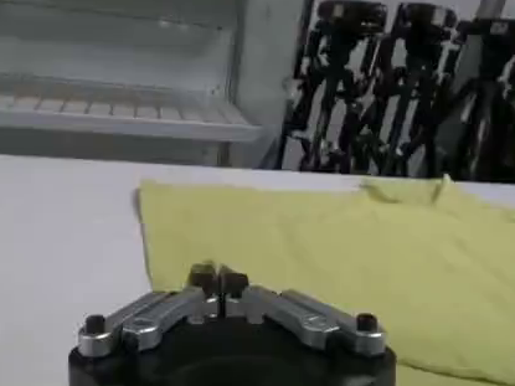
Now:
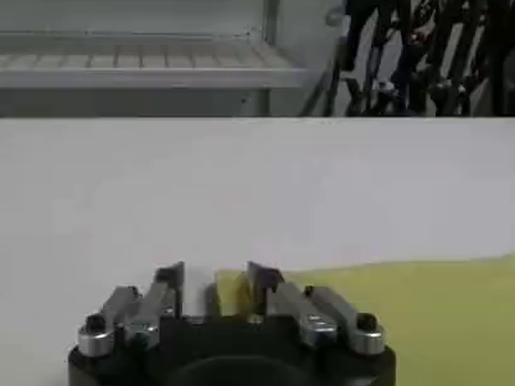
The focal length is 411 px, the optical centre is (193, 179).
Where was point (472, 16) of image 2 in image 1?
[405, 91]
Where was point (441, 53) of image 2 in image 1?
[380, 121]
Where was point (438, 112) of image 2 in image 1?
[379, 172]
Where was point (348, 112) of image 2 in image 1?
[300, 167]
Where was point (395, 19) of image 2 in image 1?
[340, 88]
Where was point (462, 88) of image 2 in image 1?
[400, 153]
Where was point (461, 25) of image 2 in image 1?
[397, 98]
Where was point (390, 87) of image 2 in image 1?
[336, 148]
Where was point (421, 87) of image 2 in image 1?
[364, 149]
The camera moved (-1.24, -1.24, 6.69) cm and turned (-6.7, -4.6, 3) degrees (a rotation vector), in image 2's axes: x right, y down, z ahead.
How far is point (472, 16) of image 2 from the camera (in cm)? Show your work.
Same point in image 1: (405, 91)
Lens distortion: small
Corrected for the turn = (405, 91) rotated by (6.7, 4.6, -3) degrees = (451, 21)
Disparity in x = 451 - 472 = -21 px
Pixels from centre = 451 - 193 = 258 px
Depth = (focal length * move right - pixels from centre * move ahead) / disparity = (411 * (-1.24) - 258 * 6.69) / (-21) = (-509.64 - 1726.02) / (-21) = -2235.66 / (-21) = 106.5 cm
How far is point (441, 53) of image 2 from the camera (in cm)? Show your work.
Same point in image 1: (380, 121)
Lens distortion: small
Corrected for the turn = (380, 121) rotated by (6.7, 4.6, -3) degrees = (422, 56)
Disparity in x = 422 - 441 = -19 px
Pixels from centre = 422 - 193 = 229 px
Depth = (focal length * move right - pixels from centre * move ahead) / disparity = (411 * (-1.24) - 229 * 6.69) / (-19) = (-509.64 - 1532.01) / (-19) = -2041.65 / (-19) = 107.5 cm
